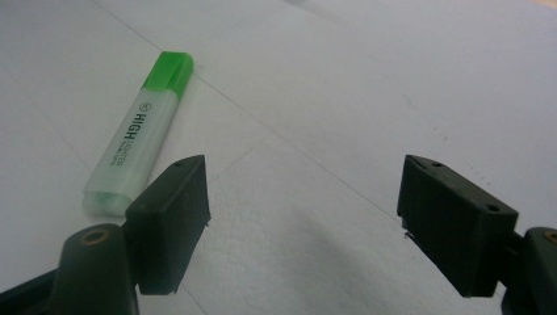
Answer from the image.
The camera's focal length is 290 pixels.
Q1. Teleop here, how wide is the highlighter so I can set the jaws?
A1. Around 25mm across.

